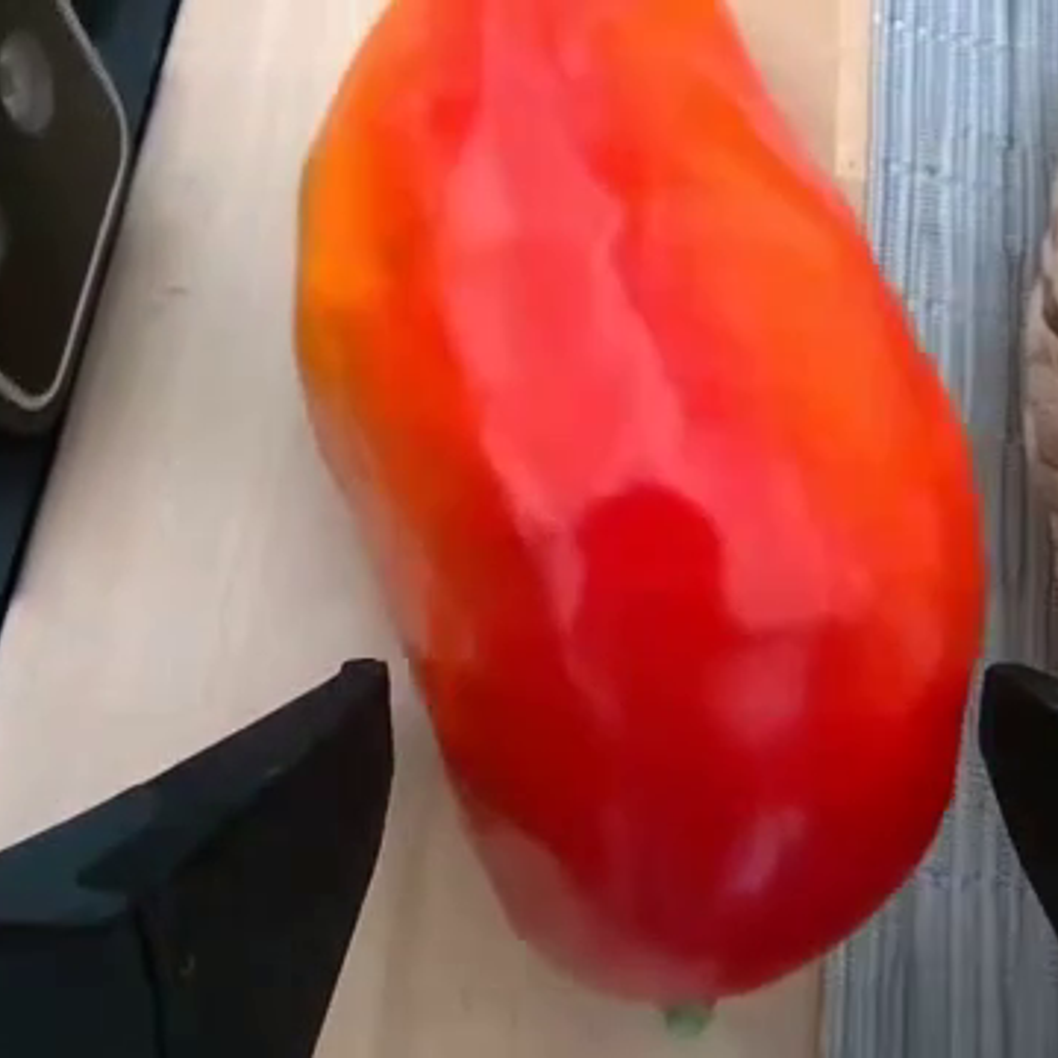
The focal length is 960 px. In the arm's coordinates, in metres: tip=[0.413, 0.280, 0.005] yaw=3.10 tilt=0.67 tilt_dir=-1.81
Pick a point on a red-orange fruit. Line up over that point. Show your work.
Red-orange fruit: at (636, 442)
Spot straight below the gripper: (710, 698)
Error right in the picture ≈ -0.015 m
Error up in the picture ≈ 0.016 m
Picture right, in the arm's axes = (cos(yaw), sin(yaw)) = (cos(3.10), sin(3.10)) = (-0.999, 0.042)
Picture up, in the arm's axes = (-sin(yaw), cos(yaw)) = (-0.042, -0.999)
Move = error right · picture right + error up · picture up = -0.015 · (-0.999, 0.042) + 0.016 · (-0.042, -0.999) = (0.014, -0.017) m
New position = tip + move = (0.413, 0.280) + (0.014, -0.017) = (0.427, 0.263) m
Distance to move = √(0.014² + (-0.017)²) = 0.022 m
Lined up before the move (within 0.02 m)? 0.022 ≥ 0.02, so no
